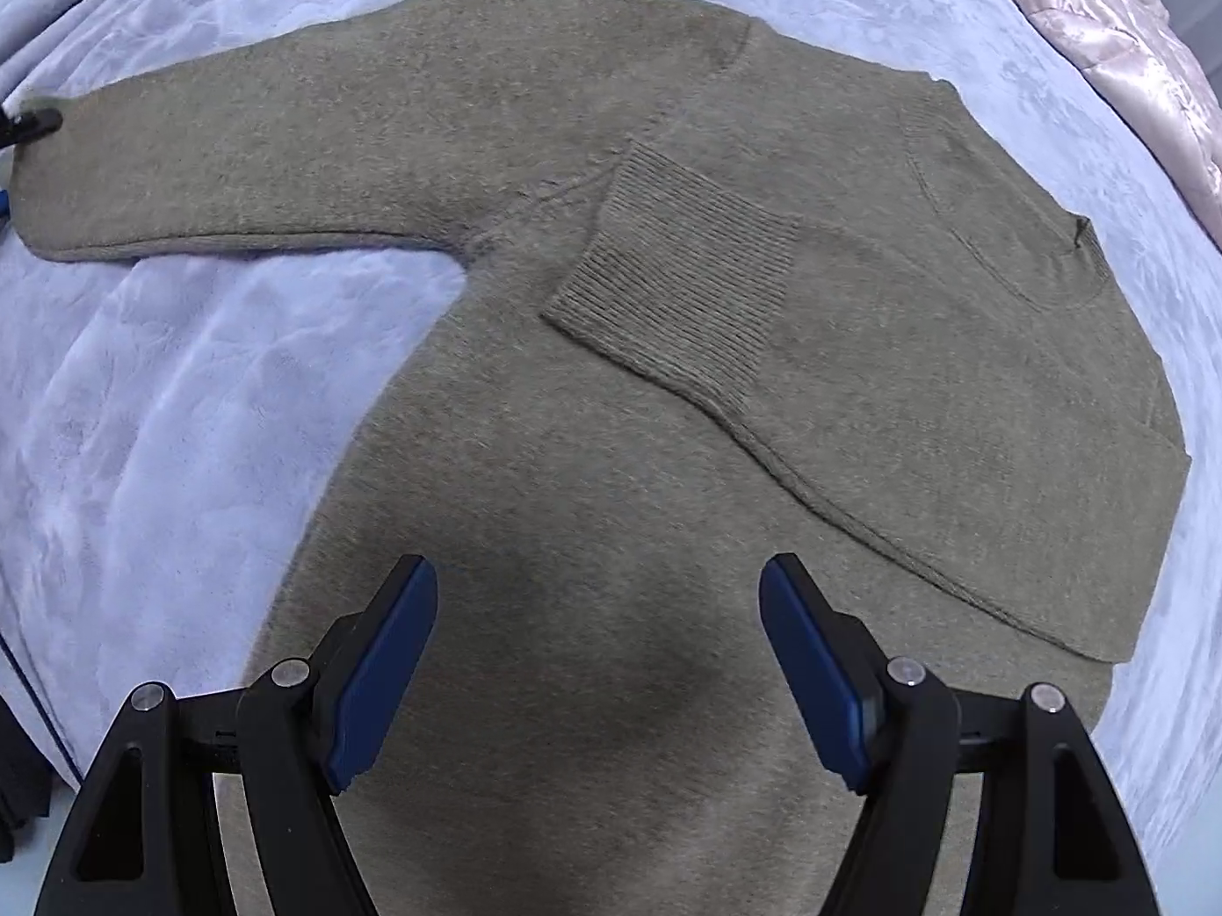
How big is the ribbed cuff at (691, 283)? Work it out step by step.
Actual size ≈ 7.1 cm
Opposite edges: (596, 233), (774, 327)
Size in pixels = √((774 − 596)² + (327 − 233)²) = 201 px
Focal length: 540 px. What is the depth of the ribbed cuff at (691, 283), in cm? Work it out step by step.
Distance from the camera = focal length × actual size / size in pixels = 540 × 7.1 / 201 = 19.1 cm
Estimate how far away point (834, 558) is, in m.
0.176
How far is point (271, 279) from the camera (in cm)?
16.8
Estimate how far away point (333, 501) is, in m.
0.161
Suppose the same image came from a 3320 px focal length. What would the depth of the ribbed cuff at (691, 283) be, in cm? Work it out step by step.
Distance from the camera = focal length × actual size / size in pixels = 3320 × 7.1 / 201 = 117.3 cm
